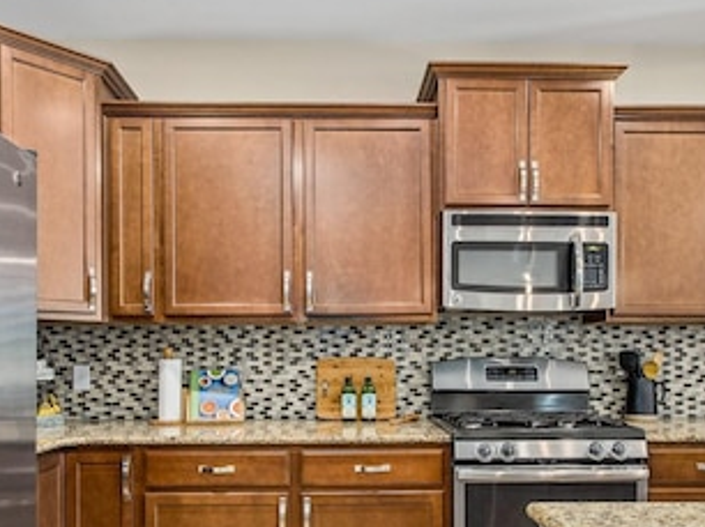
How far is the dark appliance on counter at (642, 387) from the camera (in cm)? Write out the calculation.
Endpoints: (638, 350), (638, 416)
Physical span ≈ 30.7 cm
Apparent span = 416 - 350 = 66 px
Focal length ≈ 820 px
Distance = focal length * physical span / apparent span = 820 * 30.7 / 66 = 381.4 cm
